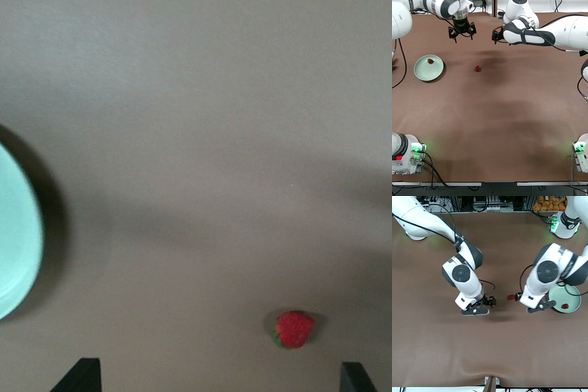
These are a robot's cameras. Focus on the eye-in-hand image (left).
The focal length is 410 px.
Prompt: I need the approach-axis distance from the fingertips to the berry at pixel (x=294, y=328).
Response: approx. 0.174 meters

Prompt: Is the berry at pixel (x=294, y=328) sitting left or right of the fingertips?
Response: right

